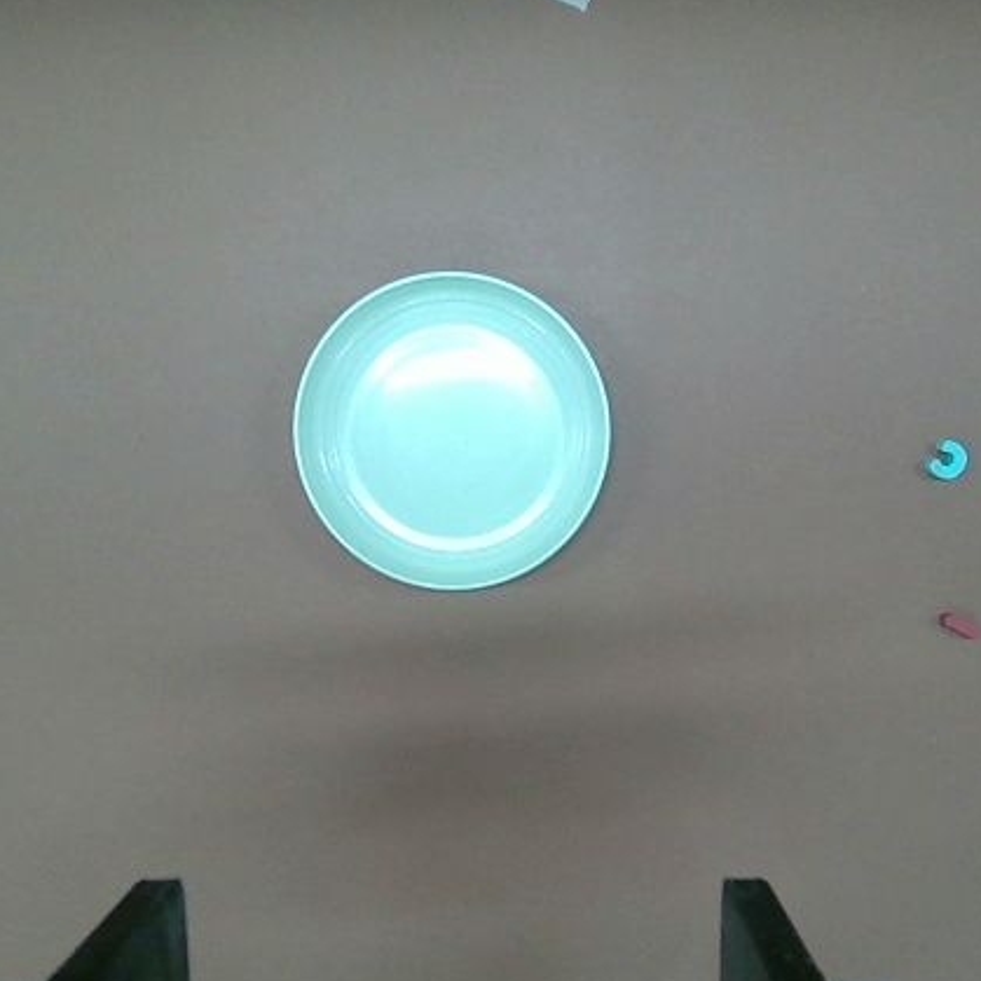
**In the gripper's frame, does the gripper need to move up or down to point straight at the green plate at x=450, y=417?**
Move up.

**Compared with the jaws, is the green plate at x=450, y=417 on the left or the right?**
My answer: left.

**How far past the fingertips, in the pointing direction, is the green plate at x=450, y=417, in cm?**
43.3 cm from the fingertips.

